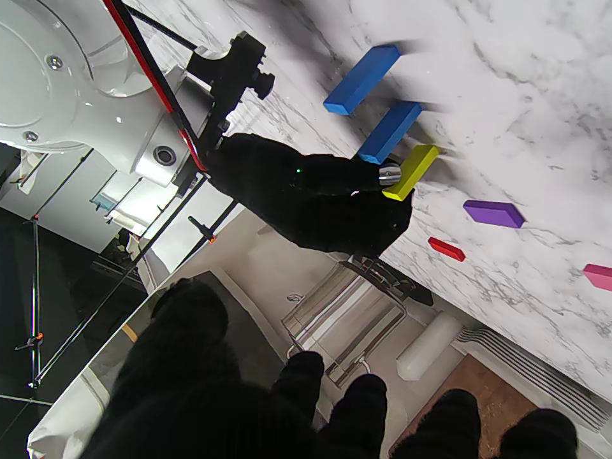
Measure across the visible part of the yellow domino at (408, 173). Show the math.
True size ≈ 4.6 cm
Edges: (390, 198), (431, 144)
Size in the image = √((431 - 390)² + (198 - 144)²) = 68 px
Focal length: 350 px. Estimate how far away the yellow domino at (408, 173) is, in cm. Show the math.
Depth = focal length × true size / size in the image = 350 × 4.6 / 68 = 23.7 cm
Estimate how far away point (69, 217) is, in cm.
426.3
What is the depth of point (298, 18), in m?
0.219
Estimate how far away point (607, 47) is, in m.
0.113
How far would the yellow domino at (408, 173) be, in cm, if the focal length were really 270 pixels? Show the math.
Depth = focal length × true size / size in the image = 270 × 4.6 / 68 = 18.3 cm
